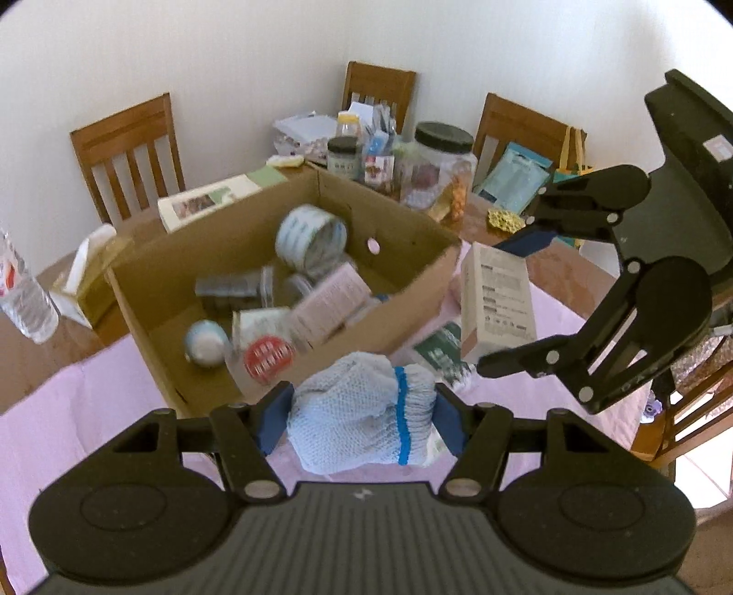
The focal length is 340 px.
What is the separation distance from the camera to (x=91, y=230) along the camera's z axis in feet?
3.11

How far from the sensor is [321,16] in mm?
1072

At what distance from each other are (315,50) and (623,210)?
154.7cm

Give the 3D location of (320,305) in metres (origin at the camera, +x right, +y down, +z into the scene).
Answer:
(-0.039, -0.003, 0.318)

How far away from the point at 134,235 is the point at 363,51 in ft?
4.40

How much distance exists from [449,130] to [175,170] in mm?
1048

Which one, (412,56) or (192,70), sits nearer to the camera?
(192,70)

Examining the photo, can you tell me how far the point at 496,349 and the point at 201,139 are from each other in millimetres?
1363

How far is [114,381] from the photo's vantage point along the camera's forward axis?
302 millimetres

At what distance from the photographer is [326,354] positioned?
9.24 inches

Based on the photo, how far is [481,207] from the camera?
59.6cm

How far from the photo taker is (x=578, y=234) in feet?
0.57

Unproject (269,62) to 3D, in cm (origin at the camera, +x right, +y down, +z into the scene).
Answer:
(-38.2, -100.8, 109.0)

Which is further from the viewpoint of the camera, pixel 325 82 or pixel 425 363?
pixel 325 82

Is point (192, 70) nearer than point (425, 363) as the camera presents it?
No

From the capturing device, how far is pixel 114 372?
31.0 centimetres

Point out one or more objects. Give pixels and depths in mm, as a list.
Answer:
- bundled knit glove (363, 419): 122 mm

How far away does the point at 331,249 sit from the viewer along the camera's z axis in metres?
0.43
